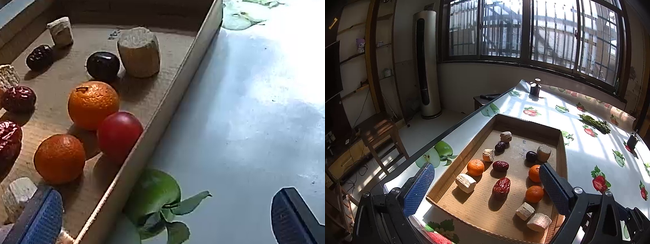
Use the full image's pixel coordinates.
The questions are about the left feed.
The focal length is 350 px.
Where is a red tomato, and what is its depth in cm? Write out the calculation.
Position in the image: (120, 135)
Edge pixels: (104, 153), (131, 113)
Size in the image = √((131 - 104)² + (153 - 113)²) = 48 px
Physical size ≈ 2.9 cm
Depth = focal length · physical size / size in the image = 350 · 2.9 / 48 = 21.1 cm
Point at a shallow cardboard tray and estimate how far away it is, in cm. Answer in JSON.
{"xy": [205, 23], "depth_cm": 26.4}
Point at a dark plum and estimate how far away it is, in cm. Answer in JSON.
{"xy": [103, 65], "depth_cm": 27.1}
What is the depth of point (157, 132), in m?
0.22
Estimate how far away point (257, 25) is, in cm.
31.4
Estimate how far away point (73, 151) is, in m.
0.20
